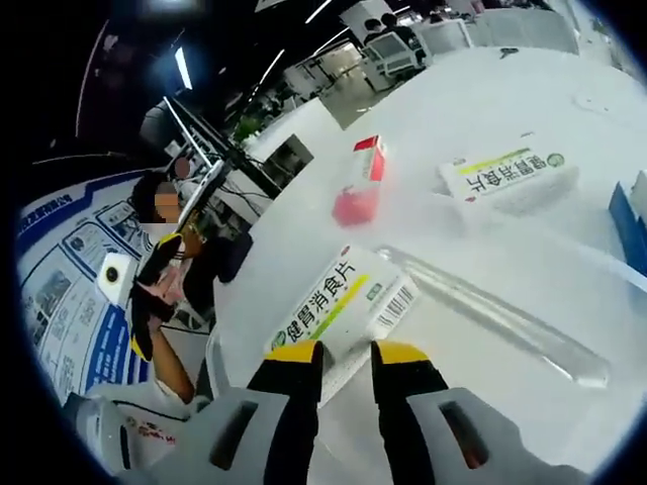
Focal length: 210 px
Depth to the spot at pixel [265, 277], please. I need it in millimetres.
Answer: 274 mm
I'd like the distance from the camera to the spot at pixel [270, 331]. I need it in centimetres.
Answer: 20.7 cm
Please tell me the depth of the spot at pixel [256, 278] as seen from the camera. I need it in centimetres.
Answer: 28.7 cm
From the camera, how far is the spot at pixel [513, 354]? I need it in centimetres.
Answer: 8.3 cm
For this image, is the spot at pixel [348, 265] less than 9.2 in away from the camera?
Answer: yes
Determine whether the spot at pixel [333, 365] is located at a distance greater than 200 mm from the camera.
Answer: no
